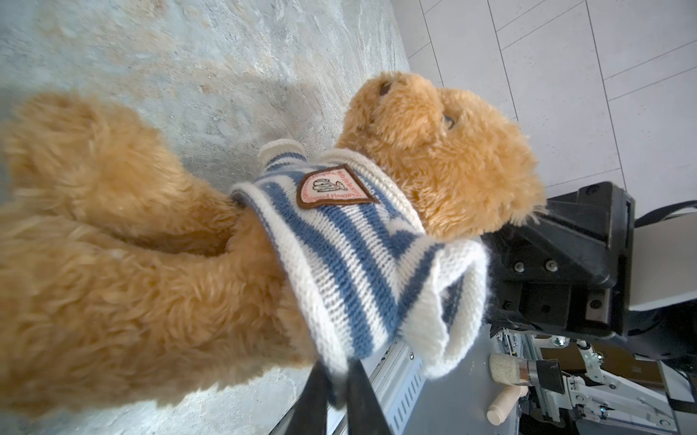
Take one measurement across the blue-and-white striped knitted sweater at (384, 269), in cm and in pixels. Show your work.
Actual span ~ 10.8 cm
Endpoints: (323, 155), (440, 375)
Span in pixels = sqrt((440 - 323)**2 + (375 - 155)**2) = 249 px
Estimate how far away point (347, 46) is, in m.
0.384
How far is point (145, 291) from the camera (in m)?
0.086
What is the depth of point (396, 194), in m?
0.111
